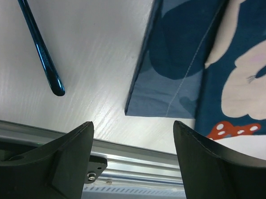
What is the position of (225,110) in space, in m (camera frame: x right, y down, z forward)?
(0.115, 0.014, 0.218)

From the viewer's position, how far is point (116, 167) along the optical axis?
0.29 meters

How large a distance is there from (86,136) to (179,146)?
6.9 cm

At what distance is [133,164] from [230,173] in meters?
0.25

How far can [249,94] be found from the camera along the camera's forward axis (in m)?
0.20

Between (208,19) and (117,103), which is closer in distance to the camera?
(208,19)

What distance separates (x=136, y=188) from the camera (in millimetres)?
362

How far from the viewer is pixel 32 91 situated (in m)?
0.16

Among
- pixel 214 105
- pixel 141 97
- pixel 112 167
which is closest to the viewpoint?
pixel 141 97

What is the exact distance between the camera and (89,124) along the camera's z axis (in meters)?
0.14

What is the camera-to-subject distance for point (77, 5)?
11.9 cm

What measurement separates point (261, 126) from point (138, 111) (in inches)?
7.73

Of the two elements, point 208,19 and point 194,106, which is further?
point 194,106

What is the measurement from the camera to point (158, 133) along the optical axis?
23.8 cm

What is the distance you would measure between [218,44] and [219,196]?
129 millimetres

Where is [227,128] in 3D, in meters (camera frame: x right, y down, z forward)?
(0.136, 0.043, 0.251)

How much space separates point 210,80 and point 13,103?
0.20 meters

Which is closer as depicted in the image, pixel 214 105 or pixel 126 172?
pixel 214 105

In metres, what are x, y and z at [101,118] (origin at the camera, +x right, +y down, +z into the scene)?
(-0.037, 0.022, 0.200)

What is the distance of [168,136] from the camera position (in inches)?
9.67

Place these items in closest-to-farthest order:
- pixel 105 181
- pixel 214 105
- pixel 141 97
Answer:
1. pixel 141 97
2. pixel 214 105
3. pixel 105 181

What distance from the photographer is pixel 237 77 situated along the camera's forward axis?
0.18m

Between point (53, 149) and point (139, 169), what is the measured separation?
24.8 centimetres
